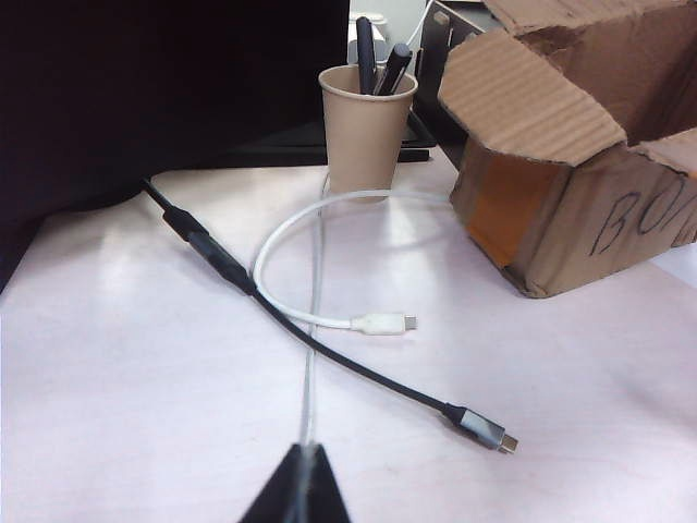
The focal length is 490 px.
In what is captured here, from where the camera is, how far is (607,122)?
0.23 metres

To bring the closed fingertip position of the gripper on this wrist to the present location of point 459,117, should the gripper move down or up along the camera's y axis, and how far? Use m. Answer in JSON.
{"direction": "up", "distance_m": 0.113}

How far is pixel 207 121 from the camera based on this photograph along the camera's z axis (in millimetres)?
353

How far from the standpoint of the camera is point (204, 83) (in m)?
0.34

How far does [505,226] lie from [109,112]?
25.5cm

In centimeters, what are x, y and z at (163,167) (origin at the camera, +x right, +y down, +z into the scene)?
(-13.5, -6.7, 34.5)

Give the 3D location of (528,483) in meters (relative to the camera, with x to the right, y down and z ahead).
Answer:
(0.078, 0.101, 0.227)

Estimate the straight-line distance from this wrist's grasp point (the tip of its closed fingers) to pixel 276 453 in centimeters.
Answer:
14.7

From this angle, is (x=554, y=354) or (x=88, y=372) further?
(x=554, y=354)

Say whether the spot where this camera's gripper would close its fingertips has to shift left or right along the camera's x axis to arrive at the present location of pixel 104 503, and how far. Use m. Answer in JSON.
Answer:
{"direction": "left", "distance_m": 0.096}

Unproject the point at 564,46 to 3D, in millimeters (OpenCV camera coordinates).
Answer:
(130, -136, 313)

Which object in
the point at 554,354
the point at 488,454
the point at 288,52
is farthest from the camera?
the point at 288,52

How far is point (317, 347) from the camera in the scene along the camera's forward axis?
0.28 m

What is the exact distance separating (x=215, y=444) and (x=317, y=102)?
0.30 metres

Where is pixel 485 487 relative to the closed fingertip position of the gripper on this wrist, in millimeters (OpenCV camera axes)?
(67, 64, 129)

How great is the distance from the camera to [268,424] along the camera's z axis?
0.24 metres

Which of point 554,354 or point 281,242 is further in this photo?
point 281,242

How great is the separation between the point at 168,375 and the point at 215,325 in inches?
1.62

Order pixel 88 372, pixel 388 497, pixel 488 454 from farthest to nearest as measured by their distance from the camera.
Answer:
pixel 88 372 → pixel 488 454 → pixel 388 497

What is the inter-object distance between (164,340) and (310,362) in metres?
0.08

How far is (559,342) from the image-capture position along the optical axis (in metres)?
0.30

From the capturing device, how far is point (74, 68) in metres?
0.27

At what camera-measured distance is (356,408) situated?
25.3 cm

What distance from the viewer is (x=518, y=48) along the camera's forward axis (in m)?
0.27

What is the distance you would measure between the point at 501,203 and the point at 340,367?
149 mm

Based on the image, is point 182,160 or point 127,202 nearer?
point 182,160

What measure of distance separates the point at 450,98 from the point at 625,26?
0.16 metres
